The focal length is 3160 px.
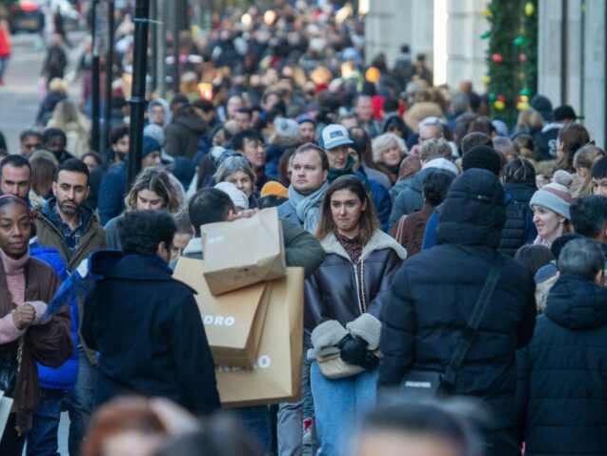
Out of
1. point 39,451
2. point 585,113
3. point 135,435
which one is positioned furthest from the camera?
point 585,113

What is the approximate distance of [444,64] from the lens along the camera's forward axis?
63148 millimetres

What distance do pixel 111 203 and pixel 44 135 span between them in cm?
466

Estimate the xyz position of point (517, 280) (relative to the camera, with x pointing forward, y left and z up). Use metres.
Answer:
(12.17, -0.83, -0.20)

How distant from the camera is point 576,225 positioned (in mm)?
15067

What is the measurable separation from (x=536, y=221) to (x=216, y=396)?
5.21 m

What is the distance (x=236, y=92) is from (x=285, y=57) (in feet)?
108

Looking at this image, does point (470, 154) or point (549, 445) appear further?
point (470, 154)

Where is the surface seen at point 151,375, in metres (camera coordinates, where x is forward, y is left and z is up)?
(12.39, 0.60, -0.58)

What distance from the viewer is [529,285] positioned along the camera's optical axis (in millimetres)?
12271

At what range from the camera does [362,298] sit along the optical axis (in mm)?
15827

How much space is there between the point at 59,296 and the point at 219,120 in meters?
29.5

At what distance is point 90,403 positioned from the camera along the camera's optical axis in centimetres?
1657

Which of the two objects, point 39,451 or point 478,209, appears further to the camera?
point 39,451

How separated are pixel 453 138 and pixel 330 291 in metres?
14.3

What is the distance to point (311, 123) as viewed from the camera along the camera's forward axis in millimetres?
30312

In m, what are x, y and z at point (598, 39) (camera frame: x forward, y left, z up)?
(36.12, -3.38, 2.15)

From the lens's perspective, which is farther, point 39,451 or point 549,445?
point 39,451

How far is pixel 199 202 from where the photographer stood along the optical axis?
14.3 m

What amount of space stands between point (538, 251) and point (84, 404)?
266cm

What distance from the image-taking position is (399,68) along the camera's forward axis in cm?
5587

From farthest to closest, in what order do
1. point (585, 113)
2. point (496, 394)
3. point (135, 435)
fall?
point (585, 113), point (496, 394), point (135, 435)

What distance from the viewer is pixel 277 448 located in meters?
18.5
